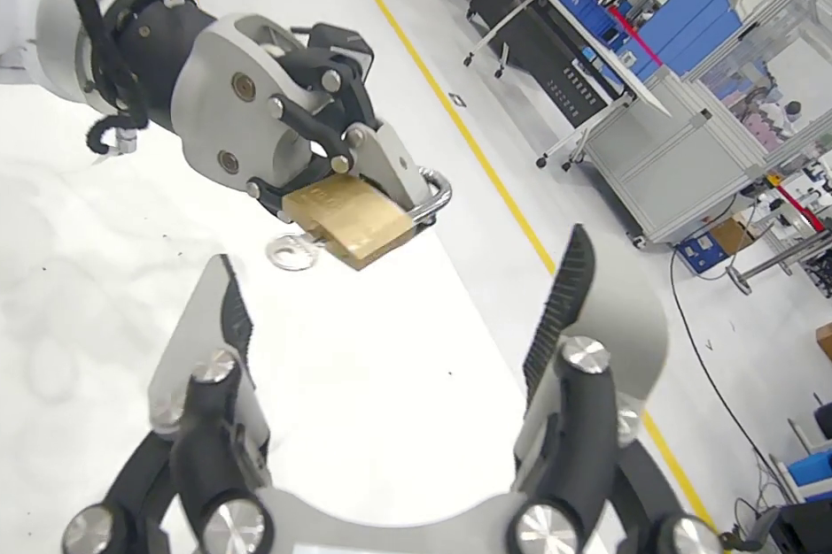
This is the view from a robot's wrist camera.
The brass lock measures 3.3 centimetres across.
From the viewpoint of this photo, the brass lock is 17.4 centimetres away.
